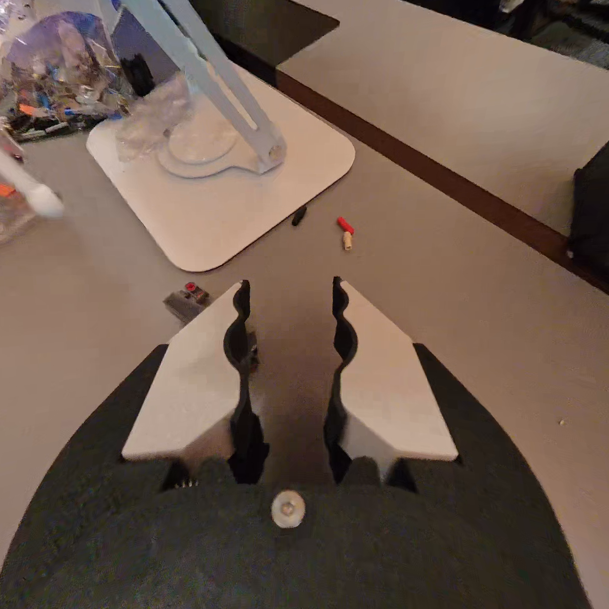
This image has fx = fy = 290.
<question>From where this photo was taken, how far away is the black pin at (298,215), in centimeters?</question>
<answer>Around 20.8 centimeters</answer>
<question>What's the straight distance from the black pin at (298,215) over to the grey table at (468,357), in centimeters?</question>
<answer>Around 14.0 centimeters</answer>
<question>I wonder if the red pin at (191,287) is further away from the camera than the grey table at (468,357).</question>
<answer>Yep</answer>
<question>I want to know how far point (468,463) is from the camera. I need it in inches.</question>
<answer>Around 2.4 inches</answer>
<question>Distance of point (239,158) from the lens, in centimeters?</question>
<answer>Around 23.4 centimeters</answer>
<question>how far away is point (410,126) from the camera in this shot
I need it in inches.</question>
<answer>Around 9.5 inches</answer>
